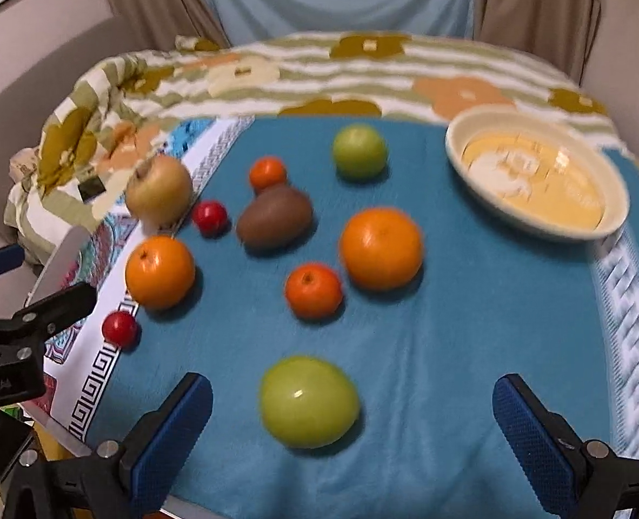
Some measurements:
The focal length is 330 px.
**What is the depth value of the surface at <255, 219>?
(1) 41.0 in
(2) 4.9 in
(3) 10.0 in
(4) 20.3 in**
3

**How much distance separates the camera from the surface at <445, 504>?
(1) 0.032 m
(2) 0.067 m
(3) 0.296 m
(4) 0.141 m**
4

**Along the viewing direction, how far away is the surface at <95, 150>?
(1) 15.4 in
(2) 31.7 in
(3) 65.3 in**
2

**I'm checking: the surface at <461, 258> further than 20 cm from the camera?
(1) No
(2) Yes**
2

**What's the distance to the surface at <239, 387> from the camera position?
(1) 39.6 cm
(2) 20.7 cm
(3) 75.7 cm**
2

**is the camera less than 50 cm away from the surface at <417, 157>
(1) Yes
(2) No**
1

